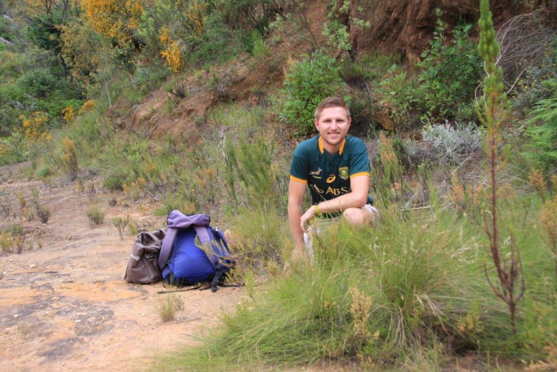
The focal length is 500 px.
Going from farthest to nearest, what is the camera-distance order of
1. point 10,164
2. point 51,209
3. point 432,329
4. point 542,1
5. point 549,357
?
point 10,164 > point 51,209 > point 542,1 > point 432,329 > point 549,357

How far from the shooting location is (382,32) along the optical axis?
27.9 feet

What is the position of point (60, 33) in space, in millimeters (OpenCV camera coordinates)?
(-8805, -6156, 20344)

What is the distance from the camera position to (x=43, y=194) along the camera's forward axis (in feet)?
33.1

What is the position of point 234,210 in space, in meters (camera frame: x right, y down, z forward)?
(-0.49, 0.27, 5.64)

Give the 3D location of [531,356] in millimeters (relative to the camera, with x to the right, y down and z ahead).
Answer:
(1075, 724, 2141)

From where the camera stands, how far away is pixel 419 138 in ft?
21.7

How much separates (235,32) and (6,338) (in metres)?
9.99

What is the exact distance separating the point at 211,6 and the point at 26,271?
9099mm

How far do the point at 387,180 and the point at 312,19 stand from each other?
7.56 metres

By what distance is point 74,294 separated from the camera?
4.21 m

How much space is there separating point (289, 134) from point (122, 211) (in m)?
2.92

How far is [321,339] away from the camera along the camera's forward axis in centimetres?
259

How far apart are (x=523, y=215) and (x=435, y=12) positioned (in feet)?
16.8

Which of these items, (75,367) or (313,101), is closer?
(75,367)

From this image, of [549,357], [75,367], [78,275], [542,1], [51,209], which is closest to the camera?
[549,357]

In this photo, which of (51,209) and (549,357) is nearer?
(549,357)

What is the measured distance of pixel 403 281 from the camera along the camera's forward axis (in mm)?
2510

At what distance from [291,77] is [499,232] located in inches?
208

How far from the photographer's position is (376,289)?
2586mm

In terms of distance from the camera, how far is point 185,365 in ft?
8.67

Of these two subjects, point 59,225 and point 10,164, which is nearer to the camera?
point 59,225

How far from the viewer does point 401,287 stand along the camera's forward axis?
251cm
